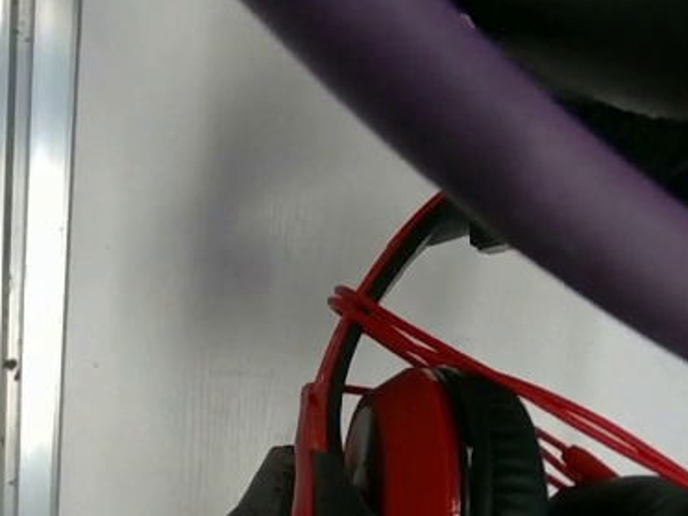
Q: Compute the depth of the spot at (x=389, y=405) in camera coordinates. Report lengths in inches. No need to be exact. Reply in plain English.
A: The estimated depth of the spot at (x=389, y=405) from the camera is 8 inches.
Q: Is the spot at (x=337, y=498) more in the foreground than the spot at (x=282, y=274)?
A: Yes.
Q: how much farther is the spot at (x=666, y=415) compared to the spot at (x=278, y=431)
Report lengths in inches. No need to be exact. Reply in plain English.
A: The depth offset of the spot at (x=666, y=415) relative to the spot at (x=278, y=431) is 3 inches.
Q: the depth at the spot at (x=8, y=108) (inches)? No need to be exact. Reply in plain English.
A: The picture puts the spot at (x=8, y=108) at a depth of 13 inches.
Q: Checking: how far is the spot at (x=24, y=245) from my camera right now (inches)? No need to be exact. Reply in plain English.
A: The camera's distance to the spot at (x=24, y=245) comes out to 13 inches.
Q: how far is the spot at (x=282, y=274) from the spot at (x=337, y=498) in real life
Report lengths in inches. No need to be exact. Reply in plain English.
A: The spot at (x=337, y=498) and the spot at (x=282, y=274) sit about 11 inches from each other.
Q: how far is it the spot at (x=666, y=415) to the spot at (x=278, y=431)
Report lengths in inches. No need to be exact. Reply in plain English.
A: The direct distance between the spot at (x=666, y=415) and the spot at (x=278, y=431) works out to 10 inches.
